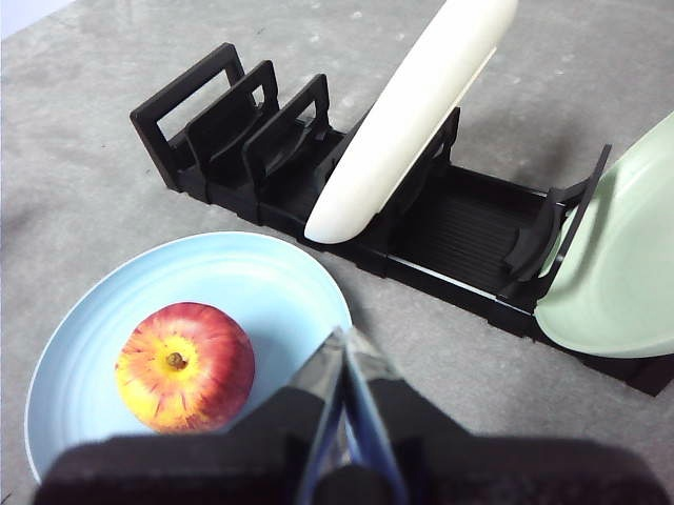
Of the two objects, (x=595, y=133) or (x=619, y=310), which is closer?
(x=619, y=310)

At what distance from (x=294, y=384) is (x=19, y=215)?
43.9cm

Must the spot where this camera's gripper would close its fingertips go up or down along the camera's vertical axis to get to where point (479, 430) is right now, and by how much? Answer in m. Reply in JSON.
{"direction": "down", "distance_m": 0.077}

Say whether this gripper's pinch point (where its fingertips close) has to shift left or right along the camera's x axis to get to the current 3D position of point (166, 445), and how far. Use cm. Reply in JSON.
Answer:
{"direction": "left", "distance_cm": 2.1}

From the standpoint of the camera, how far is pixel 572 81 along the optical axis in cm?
46.2

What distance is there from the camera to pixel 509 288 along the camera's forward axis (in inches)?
11.79

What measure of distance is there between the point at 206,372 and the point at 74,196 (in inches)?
11.16

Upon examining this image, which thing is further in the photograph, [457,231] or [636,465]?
[457,231]

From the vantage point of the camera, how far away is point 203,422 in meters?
0.241

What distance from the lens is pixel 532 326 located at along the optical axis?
0.964 feet

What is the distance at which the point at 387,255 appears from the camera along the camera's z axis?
32.6 cm

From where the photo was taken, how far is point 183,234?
394mm

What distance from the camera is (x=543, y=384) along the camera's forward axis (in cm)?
28.5

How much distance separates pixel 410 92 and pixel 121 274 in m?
0.245

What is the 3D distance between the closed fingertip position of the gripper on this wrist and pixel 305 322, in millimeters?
193

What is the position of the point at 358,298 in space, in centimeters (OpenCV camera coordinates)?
(0.9, 3.4, 33.7)

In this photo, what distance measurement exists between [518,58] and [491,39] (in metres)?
0.306

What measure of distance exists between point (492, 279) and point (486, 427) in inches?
3.97

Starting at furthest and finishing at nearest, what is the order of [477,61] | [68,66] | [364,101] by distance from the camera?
[68,66], [364,101], [477,61]

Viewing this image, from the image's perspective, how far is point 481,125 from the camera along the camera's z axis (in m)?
0.437

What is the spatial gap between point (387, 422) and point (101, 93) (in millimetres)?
578

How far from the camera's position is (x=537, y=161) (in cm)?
40.1

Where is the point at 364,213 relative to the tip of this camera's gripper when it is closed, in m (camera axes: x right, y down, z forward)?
(0.011, -0.046, 0.119)

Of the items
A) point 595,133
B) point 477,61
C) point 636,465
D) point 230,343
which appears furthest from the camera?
point 595,133

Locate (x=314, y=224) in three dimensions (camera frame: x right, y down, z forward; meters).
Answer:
(-0.017, -0.014, 0.259)

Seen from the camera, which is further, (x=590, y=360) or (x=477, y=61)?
(x=590, y=360)

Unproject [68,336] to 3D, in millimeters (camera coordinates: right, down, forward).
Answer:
(-182, 56, 314)
